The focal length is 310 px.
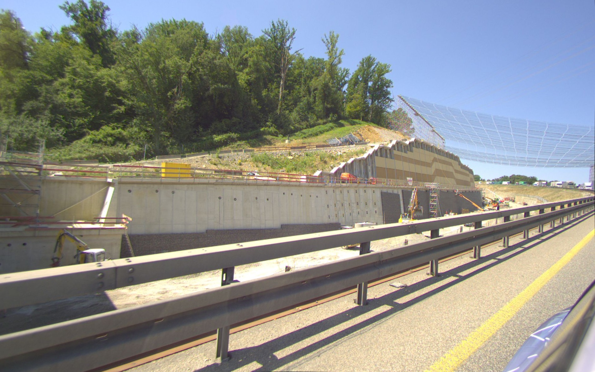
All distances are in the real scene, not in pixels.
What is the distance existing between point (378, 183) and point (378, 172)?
8.83 metres

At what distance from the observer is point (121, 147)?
5510 cm

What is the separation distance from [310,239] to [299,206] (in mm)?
4806

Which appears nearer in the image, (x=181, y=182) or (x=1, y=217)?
(x=1, y=217)

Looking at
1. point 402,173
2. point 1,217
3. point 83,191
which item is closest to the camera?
point 1,217

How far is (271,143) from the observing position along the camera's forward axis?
73.7m

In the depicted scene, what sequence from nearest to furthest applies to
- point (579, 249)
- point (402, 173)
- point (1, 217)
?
1. point (579, 249)
2. point (1, 217)
3. point (402, 173)

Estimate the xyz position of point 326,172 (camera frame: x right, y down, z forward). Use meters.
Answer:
(6.25, -1.81, 57.80)

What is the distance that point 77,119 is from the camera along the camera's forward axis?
54314 millimetres

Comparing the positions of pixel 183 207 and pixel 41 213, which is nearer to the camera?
pixel 41 213

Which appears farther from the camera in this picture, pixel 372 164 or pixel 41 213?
pixel 372 164

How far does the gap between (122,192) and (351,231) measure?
25.2 m

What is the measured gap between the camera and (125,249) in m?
28.0

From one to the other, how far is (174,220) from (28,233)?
39.4 ft

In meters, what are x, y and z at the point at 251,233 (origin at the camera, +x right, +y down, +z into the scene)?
(-5.11, 5.96, 37.62)

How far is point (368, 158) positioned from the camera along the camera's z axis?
67237 millimetres

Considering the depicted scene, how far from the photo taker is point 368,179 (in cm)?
5913

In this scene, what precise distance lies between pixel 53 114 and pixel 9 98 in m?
26.8

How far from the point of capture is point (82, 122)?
184ft

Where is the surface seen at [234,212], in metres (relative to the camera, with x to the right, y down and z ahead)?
(-7.02, 3.48, 36.78)

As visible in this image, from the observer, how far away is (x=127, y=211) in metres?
28.9

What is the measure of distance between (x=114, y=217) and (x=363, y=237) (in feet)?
105

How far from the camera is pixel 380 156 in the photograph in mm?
70707
